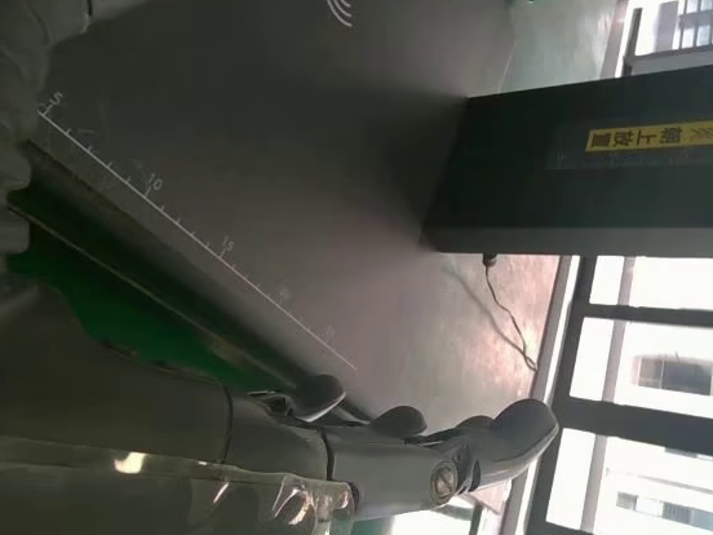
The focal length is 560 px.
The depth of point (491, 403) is 63.0cm.
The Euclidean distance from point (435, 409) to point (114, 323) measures 30.1cm.
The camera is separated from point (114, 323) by 29.3cm.
